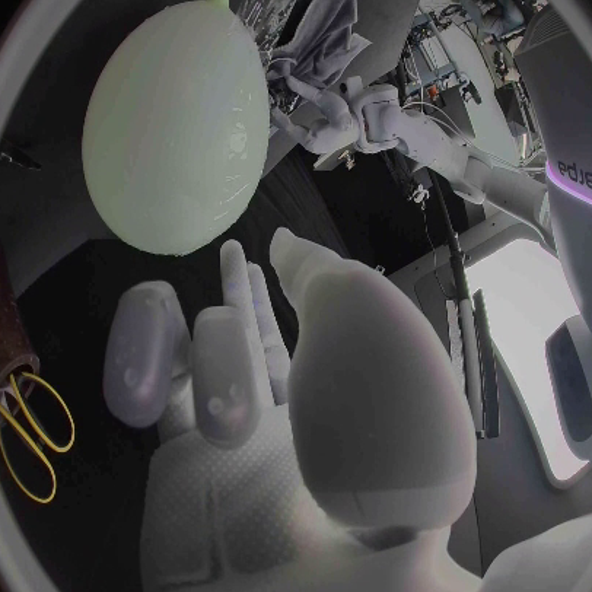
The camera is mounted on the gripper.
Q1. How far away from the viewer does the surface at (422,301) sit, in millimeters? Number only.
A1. 2034

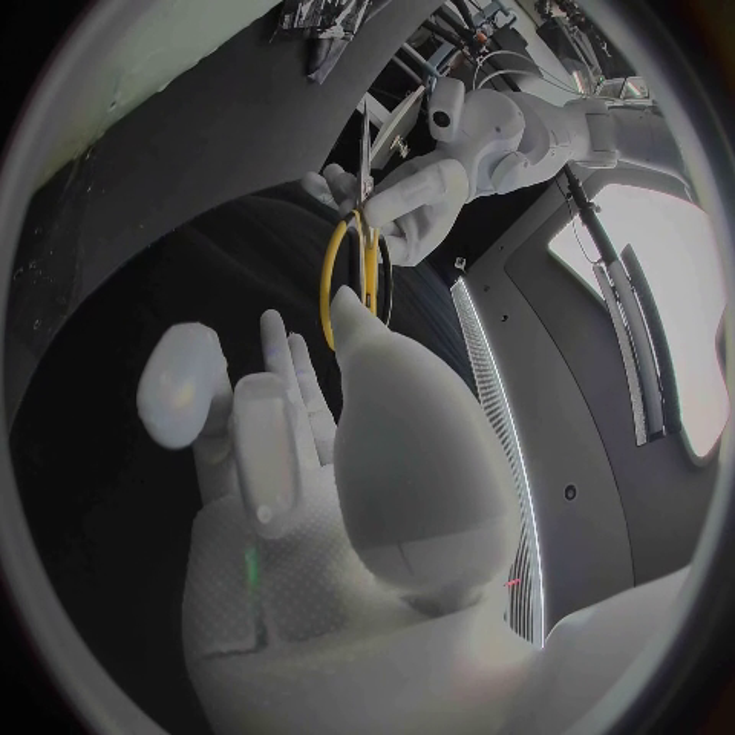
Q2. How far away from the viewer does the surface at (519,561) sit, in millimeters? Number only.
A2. 770

